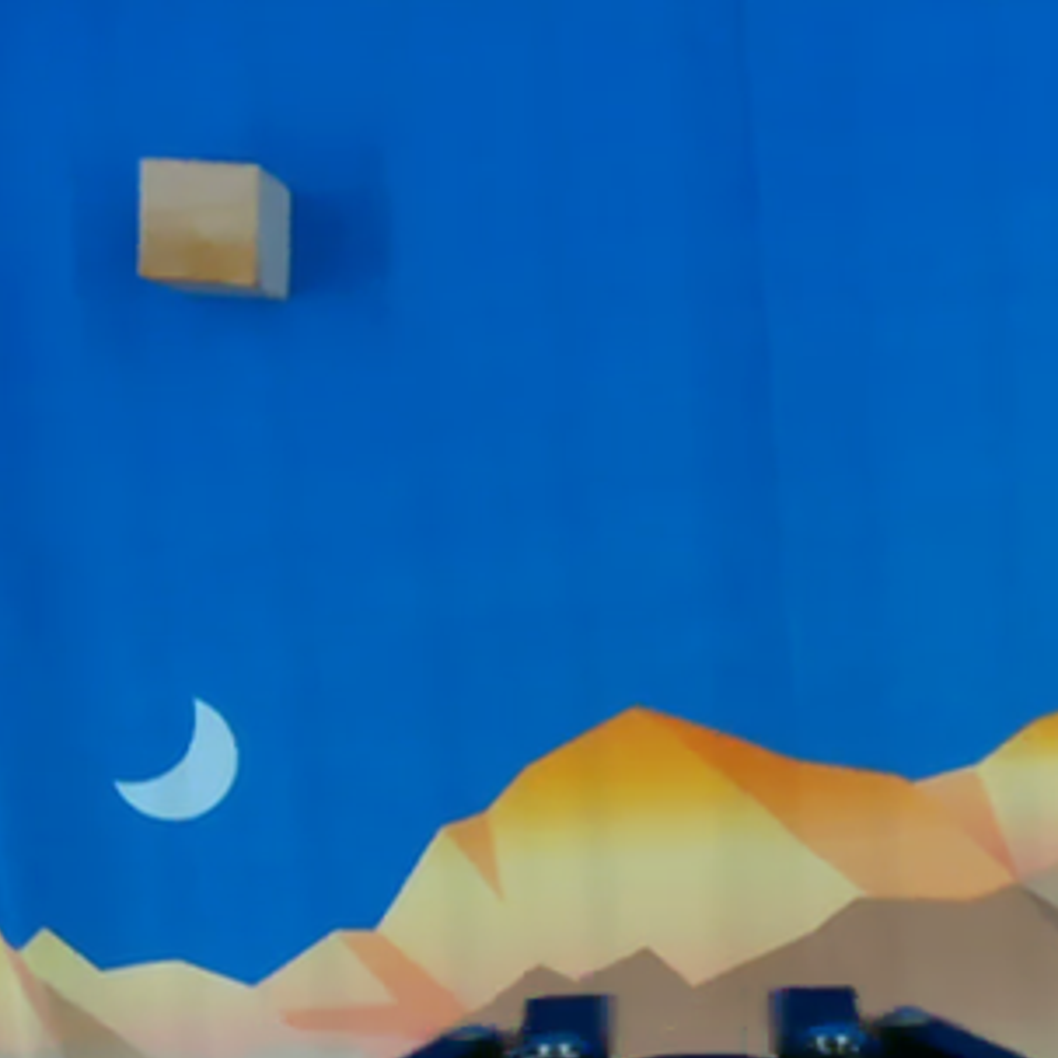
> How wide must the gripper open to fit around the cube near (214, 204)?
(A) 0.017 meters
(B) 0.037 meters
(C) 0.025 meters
(B)
